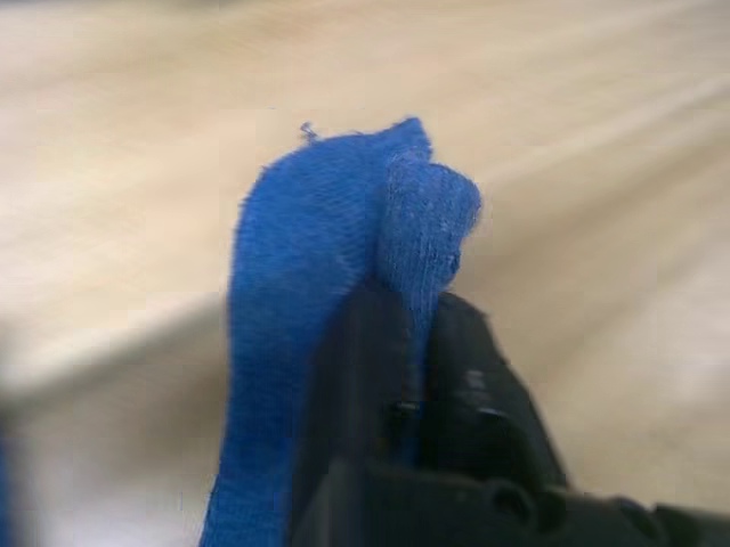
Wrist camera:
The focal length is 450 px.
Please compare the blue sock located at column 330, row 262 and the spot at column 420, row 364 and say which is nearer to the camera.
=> Between the blue sock located at column 330, row 262 and the spot at column 420, row 364, the one that comes first in depth is the spot at column 420, row 364.
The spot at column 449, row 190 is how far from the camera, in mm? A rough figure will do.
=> The scene depth at the spot at column 449, row 190 is 92 millimetres.
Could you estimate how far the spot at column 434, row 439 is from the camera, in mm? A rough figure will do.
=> From the look of it, the spot at column 434, row 439 is 66 millimetres from the camera.
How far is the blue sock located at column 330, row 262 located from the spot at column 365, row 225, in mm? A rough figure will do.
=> The real-world distance between the blue sock located at column 330, row 262 and the spot at column 365, row 225 is approximately 11 millimetres.
